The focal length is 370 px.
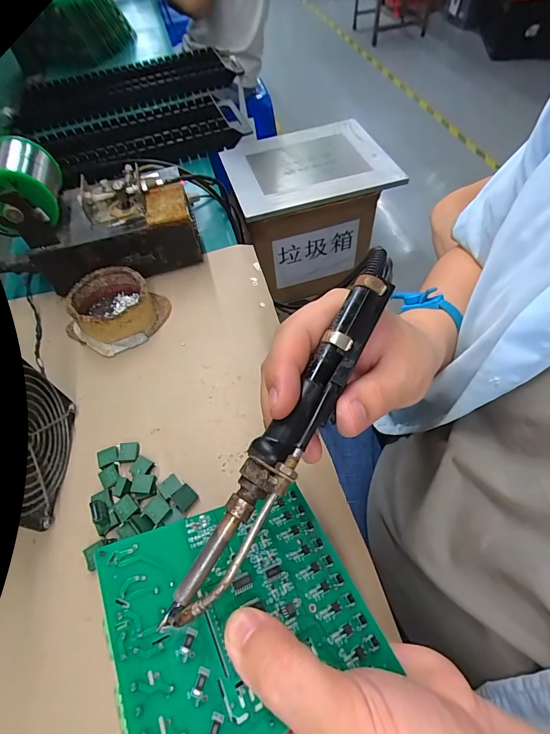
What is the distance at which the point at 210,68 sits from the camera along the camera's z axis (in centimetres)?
73.8

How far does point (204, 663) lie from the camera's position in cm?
15.4

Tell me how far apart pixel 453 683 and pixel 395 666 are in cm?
2.5

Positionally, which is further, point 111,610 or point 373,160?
point 373,160

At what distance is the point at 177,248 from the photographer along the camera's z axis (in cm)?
43.5

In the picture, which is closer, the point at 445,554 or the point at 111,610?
the point at 111,610

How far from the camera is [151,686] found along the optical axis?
14.4cm

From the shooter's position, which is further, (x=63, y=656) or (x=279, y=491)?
(x=63, y=656)

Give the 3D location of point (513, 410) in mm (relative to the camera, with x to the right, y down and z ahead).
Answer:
(154, 28, 237)

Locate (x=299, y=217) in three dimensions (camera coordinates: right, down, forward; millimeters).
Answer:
(73, -454, 1122)

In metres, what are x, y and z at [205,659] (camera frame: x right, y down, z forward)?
(-0.029, 0.124, 0.156)

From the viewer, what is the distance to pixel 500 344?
0.734 ft

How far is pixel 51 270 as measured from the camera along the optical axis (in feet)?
1.371

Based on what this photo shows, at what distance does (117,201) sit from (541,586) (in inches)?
20.02

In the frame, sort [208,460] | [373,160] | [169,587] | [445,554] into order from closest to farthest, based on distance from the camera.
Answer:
[169,587] < [445,554] < [208,460] < [373,160]

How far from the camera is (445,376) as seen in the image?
0.922 feet

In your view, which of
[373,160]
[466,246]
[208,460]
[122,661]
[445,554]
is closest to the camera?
[122,661]

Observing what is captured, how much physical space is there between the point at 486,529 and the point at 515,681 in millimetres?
88

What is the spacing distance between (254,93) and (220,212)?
121.5 centimetres

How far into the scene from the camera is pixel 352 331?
0.191 metres

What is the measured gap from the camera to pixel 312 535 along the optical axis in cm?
21.3

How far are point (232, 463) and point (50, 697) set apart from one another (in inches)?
7.68

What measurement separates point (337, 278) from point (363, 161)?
392mm
